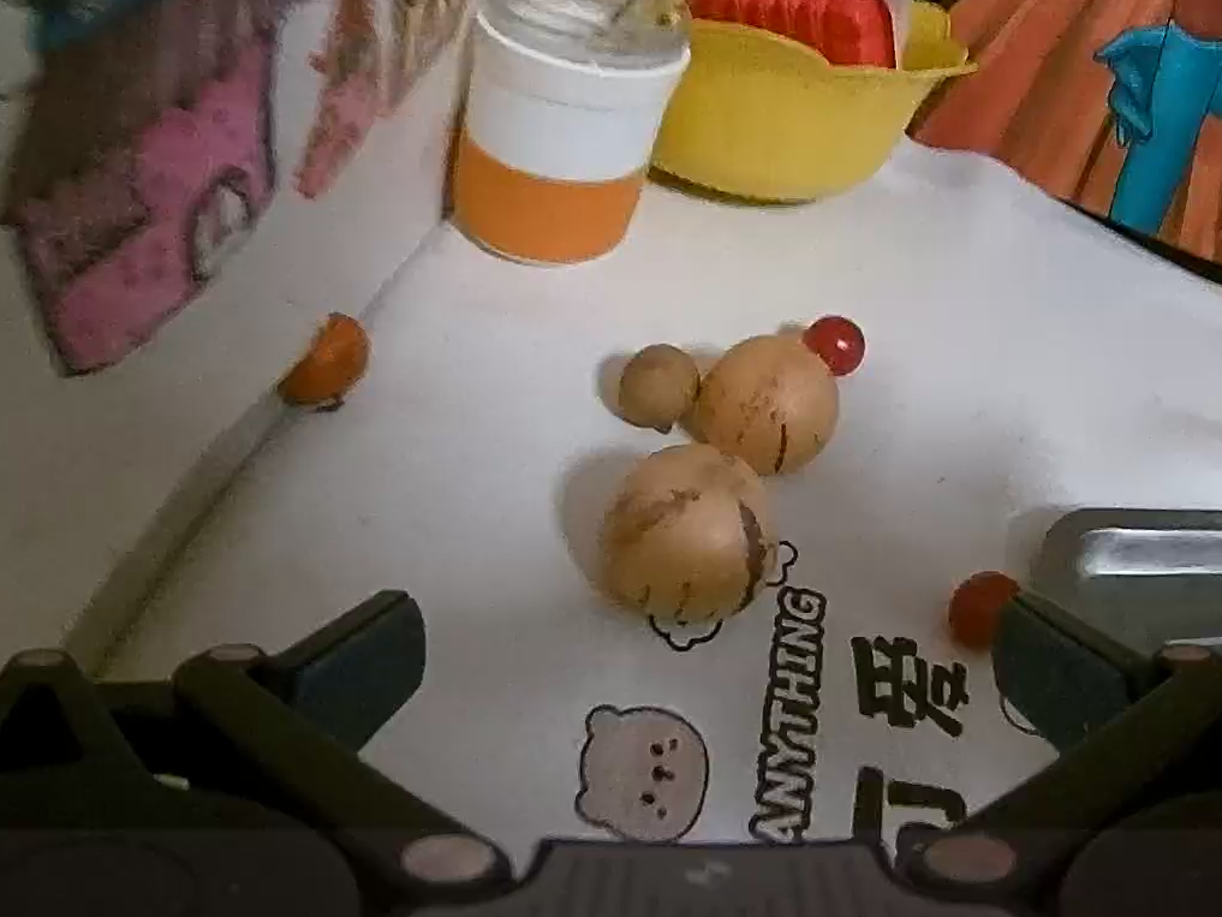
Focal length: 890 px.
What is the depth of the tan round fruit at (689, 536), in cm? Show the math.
Real span: about 4.5 cm
Opposite edges: (652, 614), (728, 456)
Span in the image = sqrt((728 - 652)^2 + (614 - 456)^2) = 175 px
Distance = focal length * real span / span in the image = 890 * 4.5 / 175 = 22.9 cm
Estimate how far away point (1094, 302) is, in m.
0.47
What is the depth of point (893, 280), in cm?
42.2
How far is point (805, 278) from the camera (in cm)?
40.0
